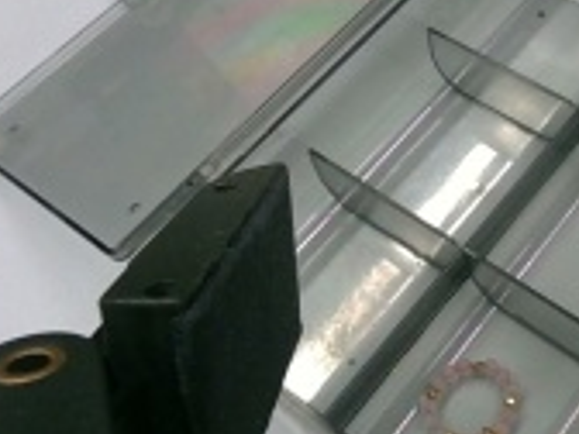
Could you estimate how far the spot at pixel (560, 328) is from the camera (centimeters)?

19.2 centimeters.

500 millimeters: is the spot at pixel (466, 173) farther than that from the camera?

No.

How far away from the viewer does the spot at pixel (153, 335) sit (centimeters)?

7.8 centimeters.

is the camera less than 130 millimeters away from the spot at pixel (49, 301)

No.

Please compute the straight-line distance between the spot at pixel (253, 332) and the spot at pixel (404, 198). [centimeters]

15.4 centimeters.

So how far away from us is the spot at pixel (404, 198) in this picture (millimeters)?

242 millimeters.

